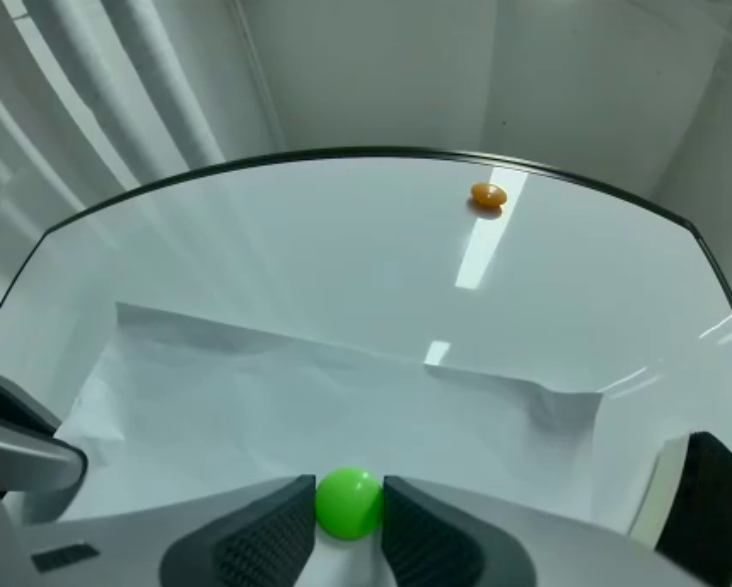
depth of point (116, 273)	19.7 centimetres
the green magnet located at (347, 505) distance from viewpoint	9.1 centimetres
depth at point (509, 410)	10.9 centimetres
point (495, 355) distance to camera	12.7 centimetres
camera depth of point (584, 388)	11.2 centimetres
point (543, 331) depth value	13.3 centimetres
